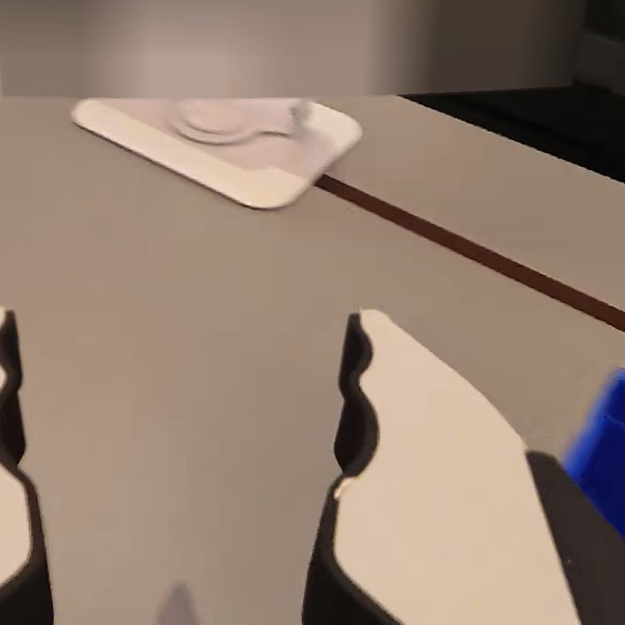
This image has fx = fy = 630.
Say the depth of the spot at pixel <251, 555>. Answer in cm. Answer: About 32.1 cm
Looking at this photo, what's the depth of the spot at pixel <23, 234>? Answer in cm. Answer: About 44.9 cm
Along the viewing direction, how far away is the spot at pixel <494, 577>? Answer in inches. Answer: About 2.9 in
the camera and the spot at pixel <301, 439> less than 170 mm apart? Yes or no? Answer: No
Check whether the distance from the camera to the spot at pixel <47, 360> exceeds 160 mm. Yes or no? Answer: Yes
